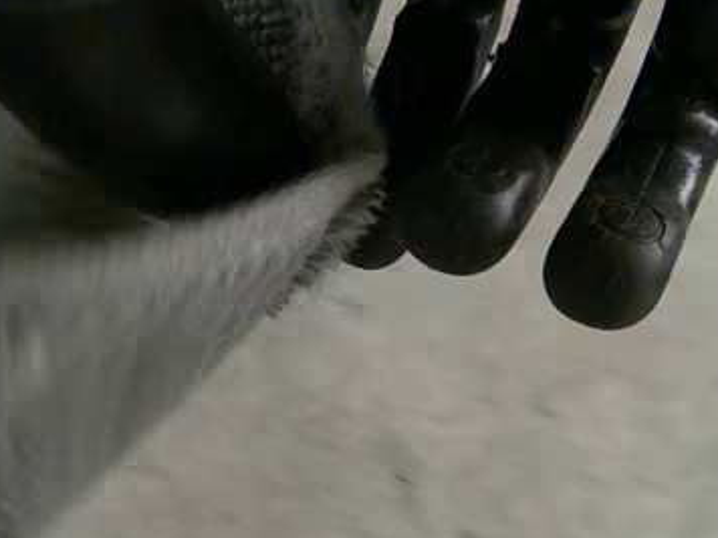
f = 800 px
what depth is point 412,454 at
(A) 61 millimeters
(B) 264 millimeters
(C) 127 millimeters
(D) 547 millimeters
(D) 547 millimeters
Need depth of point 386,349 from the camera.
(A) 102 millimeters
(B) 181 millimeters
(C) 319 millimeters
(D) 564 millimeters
(D) 564 millimeters
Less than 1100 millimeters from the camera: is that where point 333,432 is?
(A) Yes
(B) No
(A) Yes
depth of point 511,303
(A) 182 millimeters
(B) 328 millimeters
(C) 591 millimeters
(C) 591 millimeters
